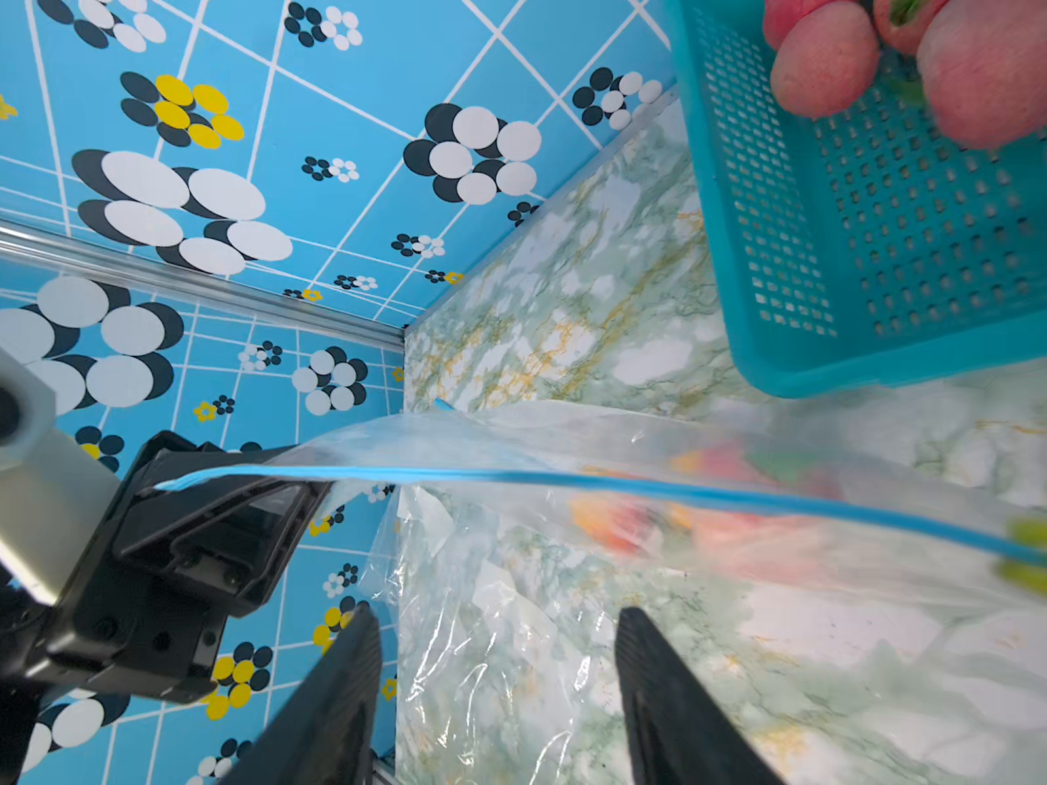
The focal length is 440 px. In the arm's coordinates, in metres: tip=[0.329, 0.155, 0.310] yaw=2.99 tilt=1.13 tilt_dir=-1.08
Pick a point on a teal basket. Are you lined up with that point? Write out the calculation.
Teal basket: at (900, 252)
Going straight down, the gripper lands at: (874, 587)
Gap right in the picture ≈ 0.059 m
Gap up in the picture ≈ 0.191 m
Picture right, in the arm's axes = (cos(yaw), sin(yaw)) = (cos(2.99), sin(2.99)) = (-0.989, 0.151)
Picture up, in the arm's axes = (-sin(yaw), cos(yaw)) = (-0.151, -0.989)
Move = gap right × picture right + gap up × picture up = 0.059 × (-0.989, 0.151) + 0.191 × (-0.151, -0.989) = (-0.087, -0.180) m
Target = tip + move = (0.329, 0.155) + (-0.087, -0.180) = (0.242, -0.025) m
Distance to move = √((-0.087)² + (-0.180)²) = 0.200 m
Lined up (within 0.02 m)? 0.200 ≥ 0.02, so no
